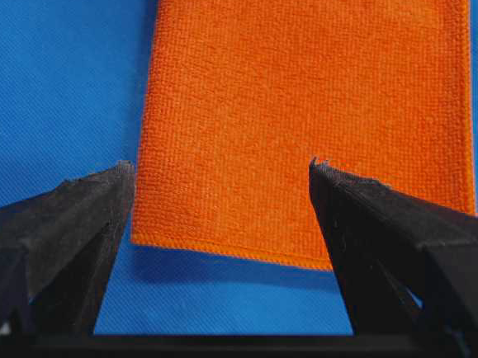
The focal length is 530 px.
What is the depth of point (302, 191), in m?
0.228
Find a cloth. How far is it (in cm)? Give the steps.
Pixel: (286, 64)
Edges: (144, 115), (470, 115)
Apparent span = 470 − 144 = 326 px
True span ≈ 14.8 cm
Distance from the camera = focal length × true span / apparent span = 530 × 14.8 / 326 = 24.1 cm
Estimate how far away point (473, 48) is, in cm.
25.8
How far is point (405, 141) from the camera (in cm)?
23.7
